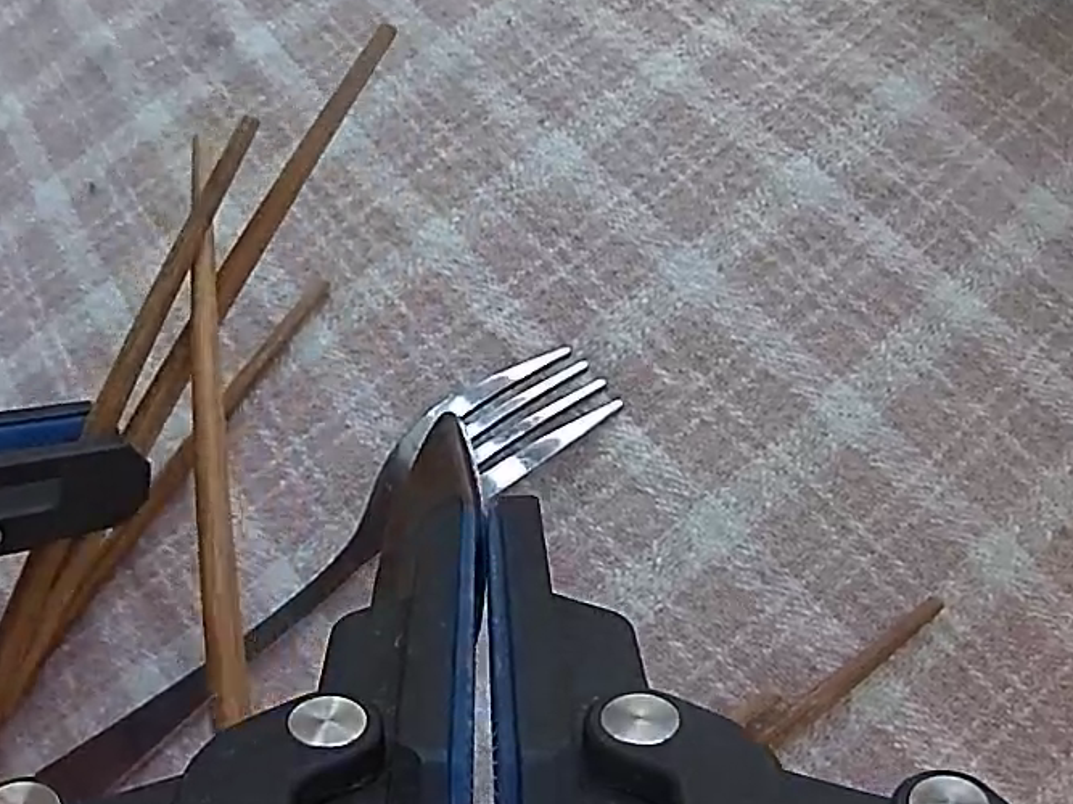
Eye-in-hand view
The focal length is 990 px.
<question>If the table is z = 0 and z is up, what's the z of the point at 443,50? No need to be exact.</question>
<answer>Its height is 0 cm.</answer>
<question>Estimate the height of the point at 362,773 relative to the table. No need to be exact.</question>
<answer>It's 12 cm up.</answer>
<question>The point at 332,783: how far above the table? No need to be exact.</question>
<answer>It's 12 cm up.</answer>
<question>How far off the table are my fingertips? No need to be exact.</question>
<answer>The tips are 7 cm up.</answer>
